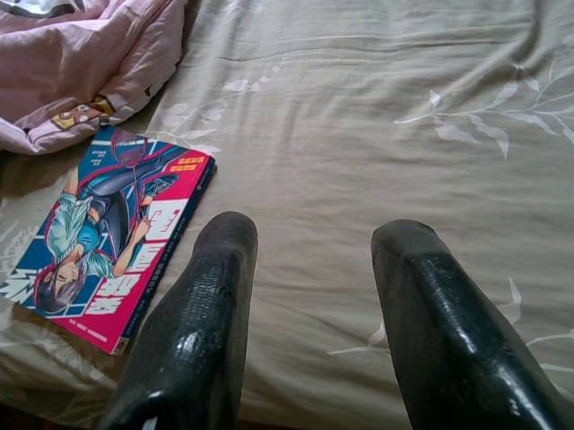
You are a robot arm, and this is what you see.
Quick one: point column 273, row 397 or point column 19, row 75, which is farther out from the camera? Between point column 19, row 75 and point column 273, row 397, the greater distance from the camera belongs to point column 19, row 75.
Which is closer to where the photo was taken from, point column 545, row 221 or point column 172, row 83? Looking at point column 545, row 221 and point column 172, row 83, the camera sits closer to point column 545, row 221.
How far does the camera sit from point column 20, row 274? Point column 20, row 274 is at a depth of 14.0 inches.
Estimate the true distance between point column 19, row 75 and point column 292, row 73. A string stretched from point column 19, row 75 to point column 292, row 73 would measure 12.1 inches.
